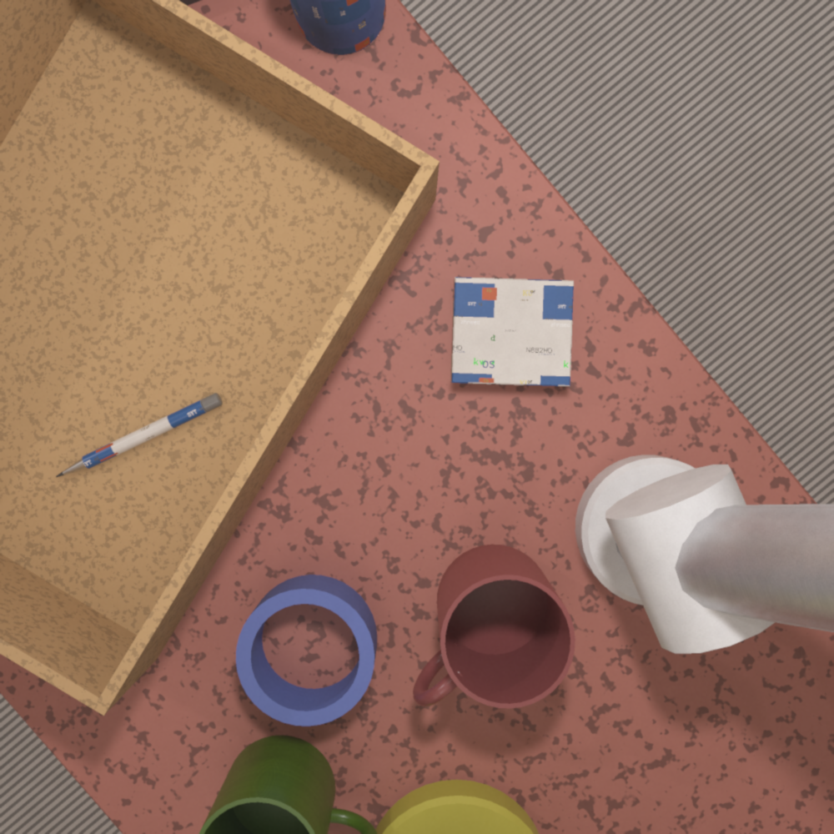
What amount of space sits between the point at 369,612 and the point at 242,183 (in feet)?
1.078

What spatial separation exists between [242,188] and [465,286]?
0.180 metres

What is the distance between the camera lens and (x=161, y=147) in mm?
683

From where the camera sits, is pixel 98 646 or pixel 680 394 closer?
pixel 98 646

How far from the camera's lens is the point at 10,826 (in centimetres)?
137.4

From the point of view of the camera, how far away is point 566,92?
4.375 ft

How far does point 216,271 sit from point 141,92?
0.461 ft

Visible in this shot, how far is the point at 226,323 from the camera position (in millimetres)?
688

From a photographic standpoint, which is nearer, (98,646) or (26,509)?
(98,646)

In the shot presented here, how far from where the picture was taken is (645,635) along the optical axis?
2.294 feet

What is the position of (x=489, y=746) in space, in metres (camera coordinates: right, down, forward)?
(0.054, 0.248, 0.702)

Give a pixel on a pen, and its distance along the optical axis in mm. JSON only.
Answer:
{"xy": [145, 434], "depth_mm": 680}

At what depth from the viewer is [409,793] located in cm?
69.9

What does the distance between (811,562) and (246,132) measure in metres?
0.483

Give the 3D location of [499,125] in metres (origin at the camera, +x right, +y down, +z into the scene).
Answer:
(0.060, -0.214, 0.685)

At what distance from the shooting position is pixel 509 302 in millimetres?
664

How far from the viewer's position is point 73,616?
0.665m
